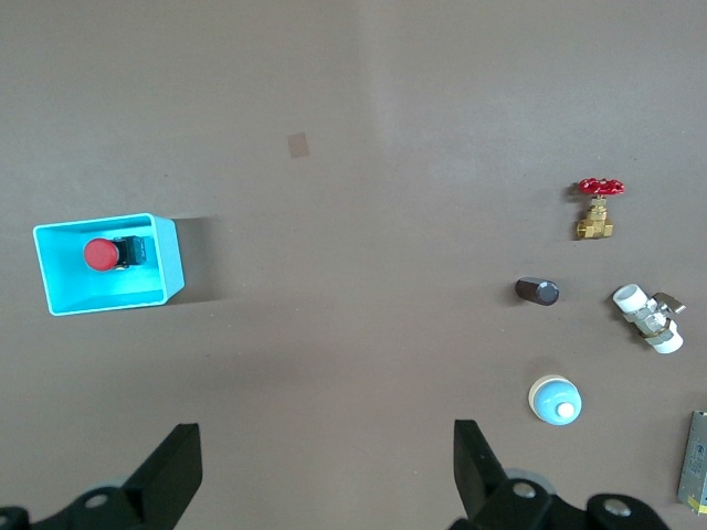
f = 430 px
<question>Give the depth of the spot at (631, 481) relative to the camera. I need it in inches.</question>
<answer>23.5 in</answer>
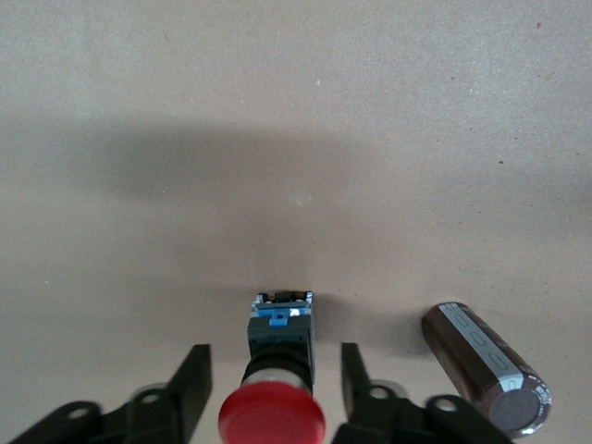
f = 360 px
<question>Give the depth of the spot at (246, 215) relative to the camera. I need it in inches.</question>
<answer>7.0 in</answer>
